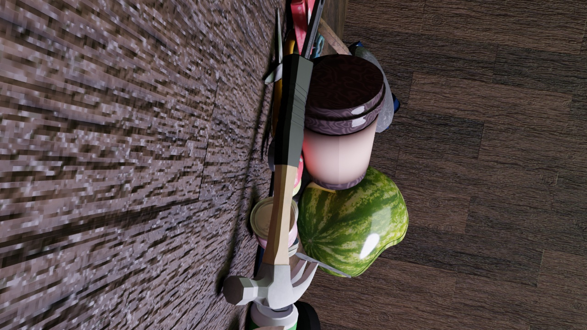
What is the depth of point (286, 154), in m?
0.534
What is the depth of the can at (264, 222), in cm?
63.1
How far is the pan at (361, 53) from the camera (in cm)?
88.1
